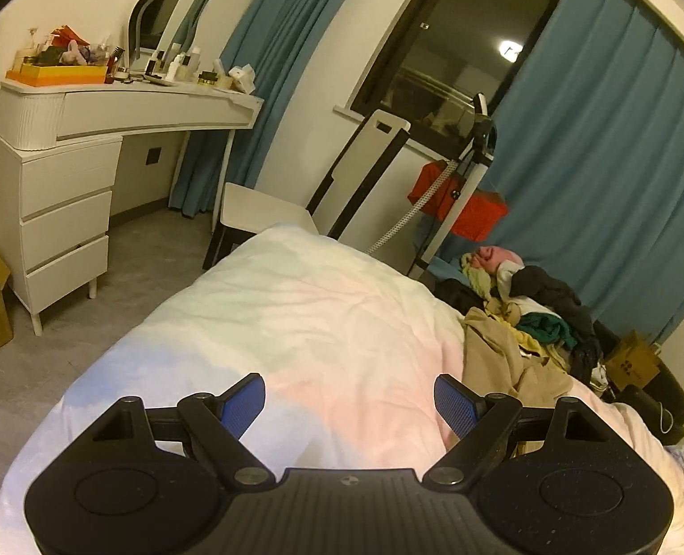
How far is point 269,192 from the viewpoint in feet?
6.16

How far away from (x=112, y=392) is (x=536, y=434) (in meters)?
0.31

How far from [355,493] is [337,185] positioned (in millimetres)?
1351

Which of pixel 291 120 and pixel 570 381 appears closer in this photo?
pixel 570 381

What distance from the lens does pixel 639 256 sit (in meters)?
1.28

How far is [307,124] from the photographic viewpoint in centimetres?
168.0

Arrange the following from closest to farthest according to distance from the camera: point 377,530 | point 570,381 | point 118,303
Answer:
point 377,530 < point 570,381 < point 118,303

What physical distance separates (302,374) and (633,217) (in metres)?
1.87

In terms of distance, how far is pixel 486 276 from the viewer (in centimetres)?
135.7

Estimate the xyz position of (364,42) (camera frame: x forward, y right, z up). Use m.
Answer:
(1.440, 0.102, 1.243)

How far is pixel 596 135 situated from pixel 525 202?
56.9 cm

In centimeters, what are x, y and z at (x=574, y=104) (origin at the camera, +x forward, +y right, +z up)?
(118.3, 112.6, 88.2)

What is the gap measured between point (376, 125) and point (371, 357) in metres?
1.10

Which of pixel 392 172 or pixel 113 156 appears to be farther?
pixel 392 172

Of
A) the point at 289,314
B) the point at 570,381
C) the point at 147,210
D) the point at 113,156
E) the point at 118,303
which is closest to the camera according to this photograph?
the point at 289,314

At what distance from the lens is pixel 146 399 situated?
245mm

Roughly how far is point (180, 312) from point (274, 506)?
35.5 centimetres

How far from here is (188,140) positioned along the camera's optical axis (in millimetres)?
1628

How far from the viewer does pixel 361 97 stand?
1.64 meters

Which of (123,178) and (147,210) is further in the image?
(147,210)

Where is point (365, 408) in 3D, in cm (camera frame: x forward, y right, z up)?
(35.3, 2.6, -14.6)

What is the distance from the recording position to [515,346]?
54.6 cm

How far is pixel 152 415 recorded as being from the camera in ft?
0.28
